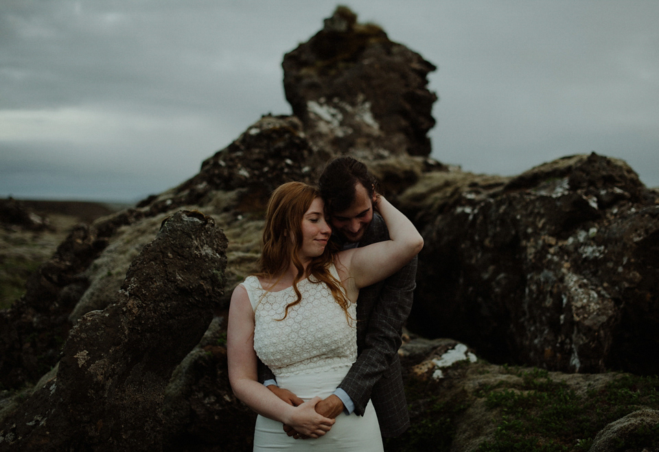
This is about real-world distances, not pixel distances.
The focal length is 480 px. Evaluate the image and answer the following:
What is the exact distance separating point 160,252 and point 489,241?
5.64 m

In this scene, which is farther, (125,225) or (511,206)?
(125,225)

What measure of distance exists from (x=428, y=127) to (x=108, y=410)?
14.8m

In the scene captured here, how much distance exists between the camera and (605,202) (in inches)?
269

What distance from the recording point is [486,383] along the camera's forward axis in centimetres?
551

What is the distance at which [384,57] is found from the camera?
54.2 ft

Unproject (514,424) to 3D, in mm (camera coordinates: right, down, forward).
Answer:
(1775, 1910, 4559)

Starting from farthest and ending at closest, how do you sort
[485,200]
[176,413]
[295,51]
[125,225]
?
[295,51], [125,225], [485,200], [176,413]

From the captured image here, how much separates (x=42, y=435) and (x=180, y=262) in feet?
5.66

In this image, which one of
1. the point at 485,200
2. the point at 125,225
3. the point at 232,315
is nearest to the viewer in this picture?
the point at 232,315

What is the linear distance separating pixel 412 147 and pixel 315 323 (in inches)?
543

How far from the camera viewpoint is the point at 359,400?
11.3ft

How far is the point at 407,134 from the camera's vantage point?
16.4 metres

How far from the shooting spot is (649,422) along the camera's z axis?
138 inches

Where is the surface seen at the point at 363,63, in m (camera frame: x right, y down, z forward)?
(1.16, -5.56, 16.25)

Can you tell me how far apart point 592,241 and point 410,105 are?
35.9ft

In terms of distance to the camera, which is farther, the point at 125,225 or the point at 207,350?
the point at 125,225

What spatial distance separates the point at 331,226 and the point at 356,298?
2.11 feet

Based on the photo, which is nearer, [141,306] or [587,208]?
[141,306]

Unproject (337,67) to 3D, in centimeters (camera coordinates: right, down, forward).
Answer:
(27, -550, 1648)

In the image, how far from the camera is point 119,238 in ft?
31.5

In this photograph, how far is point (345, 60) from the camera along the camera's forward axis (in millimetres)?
16781

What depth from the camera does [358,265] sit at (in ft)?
12.3
